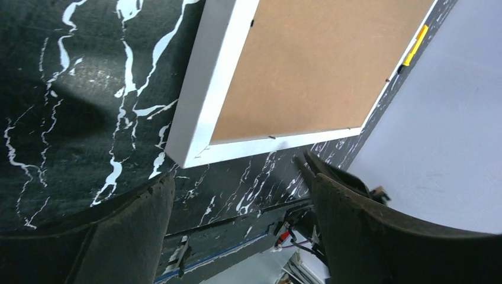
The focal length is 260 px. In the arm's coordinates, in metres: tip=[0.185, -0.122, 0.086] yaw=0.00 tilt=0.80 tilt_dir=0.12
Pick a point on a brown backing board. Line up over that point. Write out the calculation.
Brown backing board: pixel (325, 47)
Going straight down, the gripper lands at: (188, 132)
Gap right in the picture ≈ 0.160 m
Gap up in the picture ≈ 0.010 m
Picture right, in the arm's axes = (cos(yaw), sin(yaw)) = (cos(0.00), sin(0.00)) = (1.000, 0.000)
Picture up, in the arm's axes = (-sin(yaw), cos(yaw)) = (0.000, 1.000)
Move = gap right * picture right + gap up * picture up = 0.160 * (1.000, 0.000) + 0.010 * (0.000, 1.000) = (0.160, 0.010) m
Goal = tip + move = (0.185, -0.122) + (0.160, 0.010) = (0.345, -0.112) m
Length of the move = sqrt(0.160^2 + 0.010^2) = 0.160 m
Lined up to begin with (within 0.02 m)? 0.160 >= 0.02, so no
